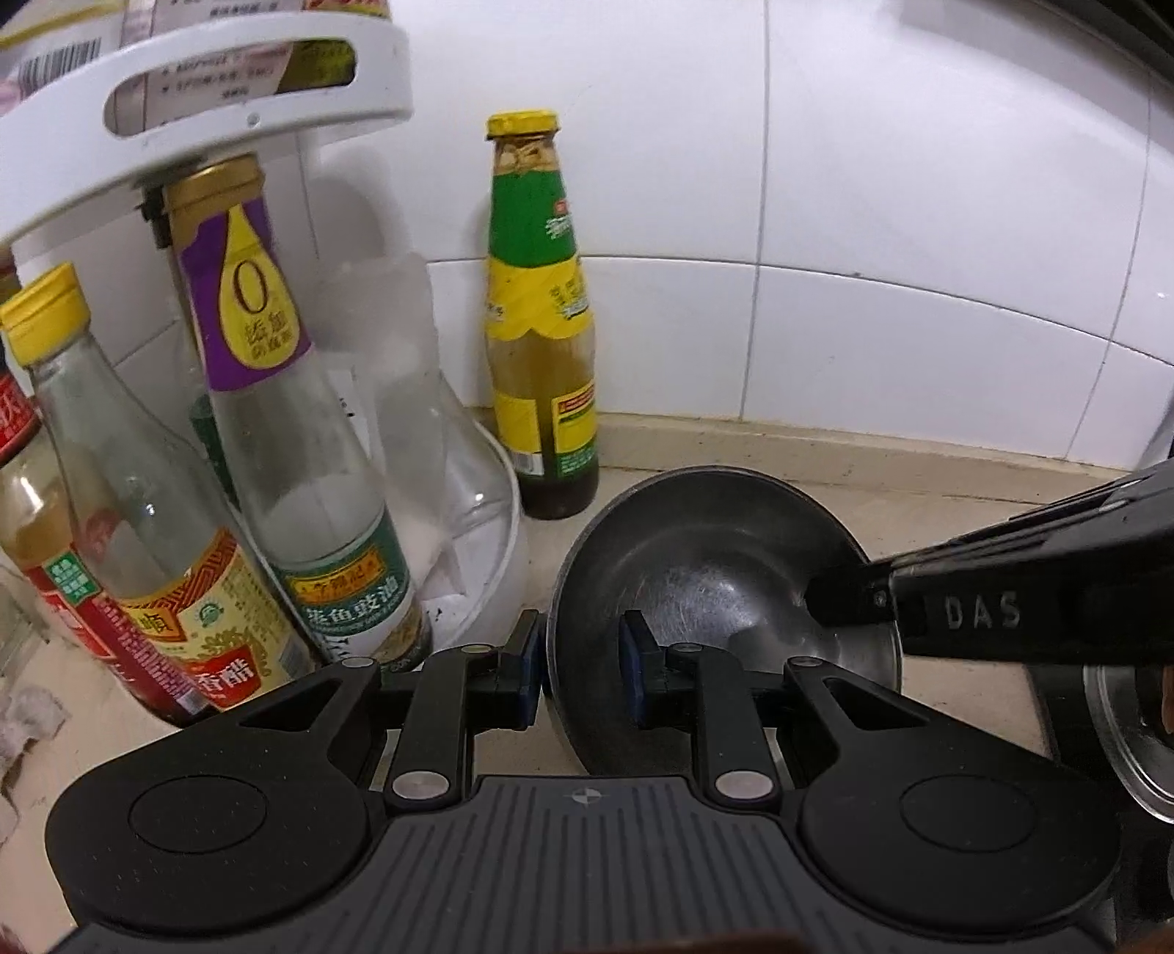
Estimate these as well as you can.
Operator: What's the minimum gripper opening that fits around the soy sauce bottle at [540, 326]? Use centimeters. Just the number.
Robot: 6.1
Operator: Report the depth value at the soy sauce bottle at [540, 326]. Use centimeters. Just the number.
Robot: 29.5
